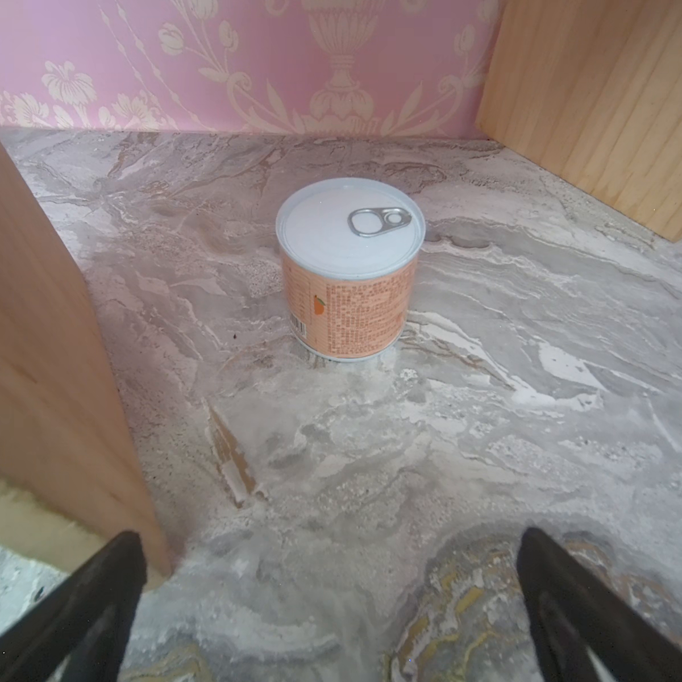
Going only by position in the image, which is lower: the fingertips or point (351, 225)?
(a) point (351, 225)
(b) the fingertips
b
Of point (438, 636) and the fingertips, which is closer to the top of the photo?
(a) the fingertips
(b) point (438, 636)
a
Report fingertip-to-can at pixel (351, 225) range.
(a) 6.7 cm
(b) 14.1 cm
b
